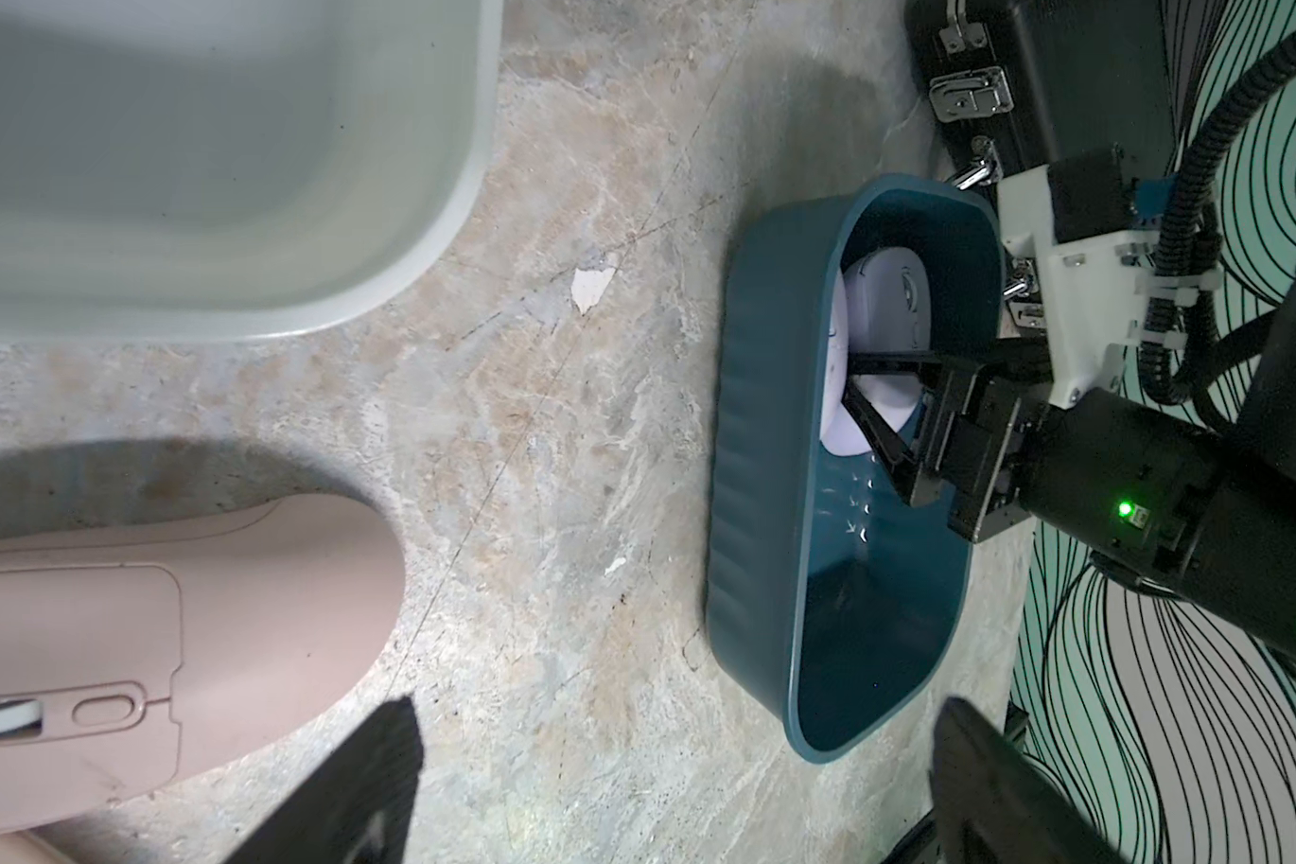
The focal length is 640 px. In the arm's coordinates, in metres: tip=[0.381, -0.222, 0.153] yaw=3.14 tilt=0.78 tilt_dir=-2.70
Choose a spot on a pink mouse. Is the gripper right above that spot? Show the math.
Pink mouse: at (110, 646)
Where the gripper would land: (375, 478)
Gap right in the picture: about -0.065 m
Gap up in the picture: about -0.013 m
Picture right, in the arm's axes = (cos(yaw), sin(yaw)) = (cos(3.14), sin(3.14)) = (-1.000, 0.002)
Picture up, in the arm's axes = (-sin(yaw), cos(yaw)) = (-0.002, -1.000)
Move = gap right * picture right + gap up * picture up = -0.065 * (-1.000, 0.002) + (-0.013) * (-0.002, -1.000) = (0.065, 0.013) m
New position = tip + move = (0.381, -0.222) + (0.065, 0.013) = (0.446, -0.209) m
Length of the move = sqrt(0.065^2 + 0.013^2) = 0.066 m
Lined up (within 0.02 m)? 0.066 >= 0.02, so no
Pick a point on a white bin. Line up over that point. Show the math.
White bin: at (171, 76)
Where the gripper would land: (375, 478)
Gap right in the picture: about -0.040 m
Gap up in the picture: about 0.105 m
Picture right, in the arm's axes = (cos(yaw), sin(yaw)) = (cos(3.14), sin(3.14)) = (-1.000, 0.002)
Picture up, in the arm's axes = (-sin(yaw), cos(yaw)) = (-0.002, -1.000)
Move = gap right * picture right + gap up * picture up = -0.040 * (-1.000, 0.002) + 0.105 * (-0.002, -1.000) = (0.040, -0.105) m
New position = tip + move = (0.381, -0.222) + (0.040, -0.105) = (0.421, -0.327) m
Length of the move = sqrt(0.040^2 + (-0.105)^2) = 0.112 m
Lined up before moving (within 0.02 m)? 0.112 >= 0.02, so no
